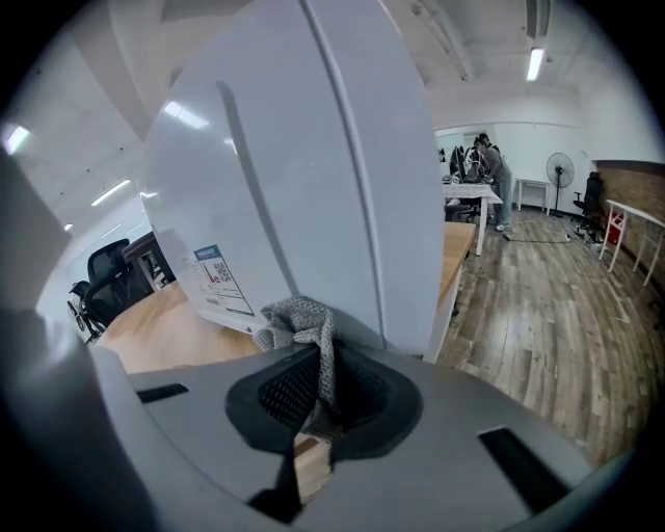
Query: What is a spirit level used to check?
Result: It checks whether a surface is perfectly horizontal or vertical.
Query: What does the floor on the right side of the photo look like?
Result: It has a wood-plank look in mixed brown and grey tones.
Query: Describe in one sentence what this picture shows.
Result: A gripper holds a grey cloth against a large, glossy white panel with a sticker on it, with a room of desks and chairs behind.
Query: Estimate the camera's range to the spot at pixel [459, 286]. Use inches. A rough figure will do.
Result: 45 inches.
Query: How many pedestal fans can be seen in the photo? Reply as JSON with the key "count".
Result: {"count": 1}
